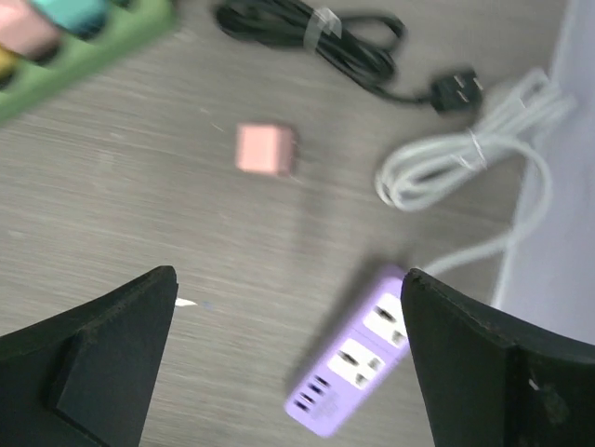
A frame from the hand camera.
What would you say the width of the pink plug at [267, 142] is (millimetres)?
roughly 48 mm
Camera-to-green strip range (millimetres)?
roughly 338 mm
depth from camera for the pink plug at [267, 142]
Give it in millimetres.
roughly 340 mm
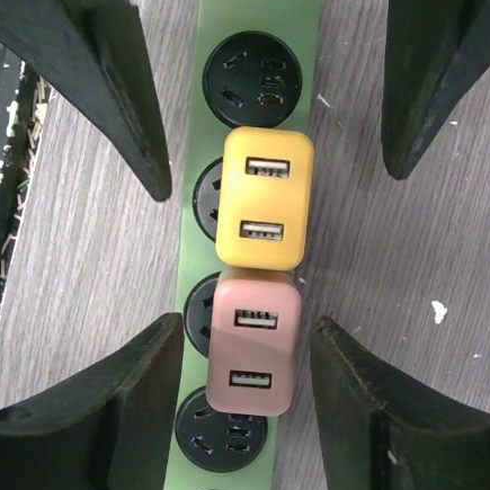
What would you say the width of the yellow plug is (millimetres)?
roughly 25 mm
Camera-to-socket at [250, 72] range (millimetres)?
roughly 178 mm
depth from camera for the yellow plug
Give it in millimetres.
roughly 136 mm
